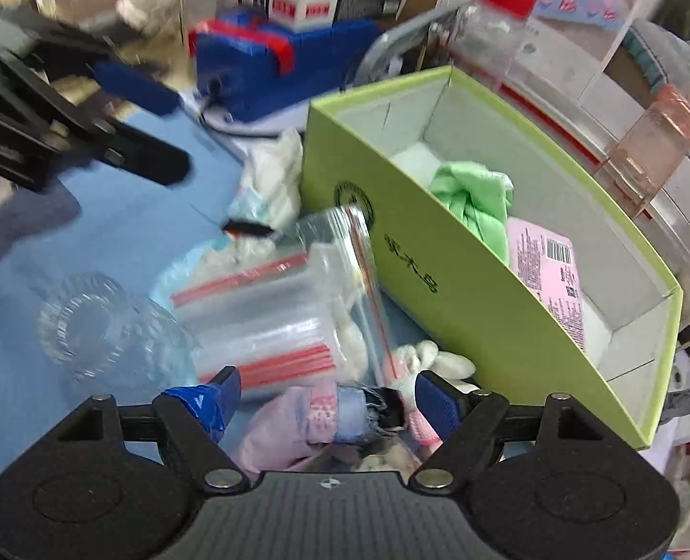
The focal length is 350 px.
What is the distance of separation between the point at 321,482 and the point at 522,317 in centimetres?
13.2

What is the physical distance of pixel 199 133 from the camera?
0.304 meters

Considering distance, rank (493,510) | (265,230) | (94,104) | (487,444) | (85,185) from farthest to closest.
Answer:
(94,104) → (85,185) → (265,230) → (487,444) → (493,510)

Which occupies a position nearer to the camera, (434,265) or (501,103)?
(434,265)

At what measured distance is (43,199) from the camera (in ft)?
0.813

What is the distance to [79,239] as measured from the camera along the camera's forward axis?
238 millimetres

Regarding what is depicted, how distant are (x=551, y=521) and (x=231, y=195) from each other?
291 millimetres

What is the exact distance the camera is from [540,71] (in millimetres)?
302

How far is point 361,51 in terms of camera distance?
0.304 metres

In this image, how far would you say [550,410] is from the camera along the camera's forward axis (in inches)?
3.03

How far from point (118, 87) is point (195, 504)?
0.192m

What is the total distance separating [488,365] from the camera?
187 mm

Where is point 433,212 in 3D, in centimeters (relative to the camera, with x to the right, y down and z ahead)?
(4.2, -3.2, 16.4)

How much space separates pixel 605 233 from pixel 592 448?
0.798 feet

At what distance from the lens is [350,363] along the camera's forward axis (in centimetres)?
15.3

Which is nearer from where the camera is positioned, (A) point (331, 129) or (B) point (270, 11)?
(A) point (331, 129)

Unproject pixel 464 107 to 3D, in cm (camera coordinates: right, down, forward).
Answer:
(10.1, -14.4, 26.4)

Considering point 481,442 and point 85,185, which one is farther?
point 85,185

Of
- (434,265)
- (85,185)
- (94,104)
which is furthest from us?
(94,104)

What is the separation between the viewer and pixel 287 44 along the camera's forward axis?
24.0cm

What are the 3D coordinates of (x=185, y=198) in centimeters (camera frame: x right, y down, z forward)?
(-13.2, -6.8, 27.1)

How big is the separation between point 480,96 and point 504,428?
26.2cm

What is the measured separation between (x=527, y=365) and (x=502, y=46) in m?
0.250
